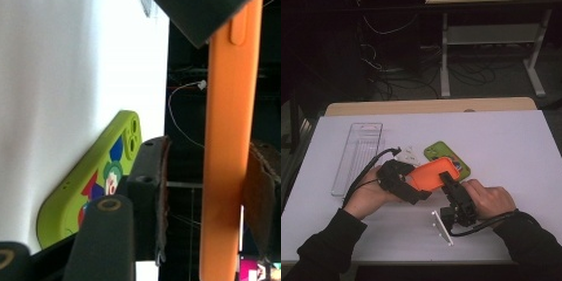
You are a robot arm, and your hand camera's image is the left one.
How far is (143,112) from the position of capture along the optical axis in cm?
33.0

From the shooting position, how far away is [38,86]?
0.499 feet

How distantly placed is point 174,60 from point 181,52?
54 millimetres

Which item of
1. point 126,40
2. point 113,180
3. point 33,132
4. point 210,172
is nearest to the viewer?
point 210,172

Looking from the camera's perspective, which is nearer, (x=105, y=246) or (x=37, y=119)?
(x=105, y=246)

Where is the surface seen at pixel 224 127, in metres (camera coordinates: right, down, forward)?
(0.022, -0.003, 0.073)

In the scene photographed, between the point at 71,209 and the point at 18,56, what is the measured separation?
8.4 centimetres

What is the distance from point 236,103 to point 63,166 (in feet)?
0.400

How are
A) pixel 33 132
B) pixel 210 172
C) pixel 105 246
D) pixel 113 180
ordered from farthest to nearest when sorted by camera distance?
pixel 113 180
pixel 33 132
pixel 210 172
pixel 105 246

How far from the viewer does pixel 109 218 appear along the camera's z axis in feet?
0.218

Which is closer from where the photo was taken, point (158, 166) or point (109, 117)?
point (158, 166)

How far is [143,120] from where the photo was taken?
0.331m

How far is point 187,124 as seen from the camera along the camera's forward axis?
1568mm

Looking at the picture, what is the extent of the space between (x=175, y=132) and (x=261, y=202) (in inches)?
59.41

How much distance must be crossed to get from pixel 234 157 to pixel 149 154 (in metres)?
0.028

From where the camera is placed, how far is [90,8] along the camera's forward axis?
7.97 inches

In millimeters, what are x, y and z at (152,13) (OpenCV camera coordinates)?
(15, -160, 353)

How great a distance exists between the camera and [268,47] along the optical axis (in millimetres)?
1153

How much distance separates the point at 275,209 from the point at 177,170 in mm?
1642

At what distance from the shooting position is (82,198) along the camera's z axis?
0.176 metres

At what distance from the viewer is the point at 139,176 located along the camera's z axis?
0.256ft

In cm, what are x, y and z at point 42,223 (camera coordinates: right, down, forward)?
(-5.0, 4.3, 15.2)

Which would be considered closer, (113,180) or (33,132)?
(33,132)
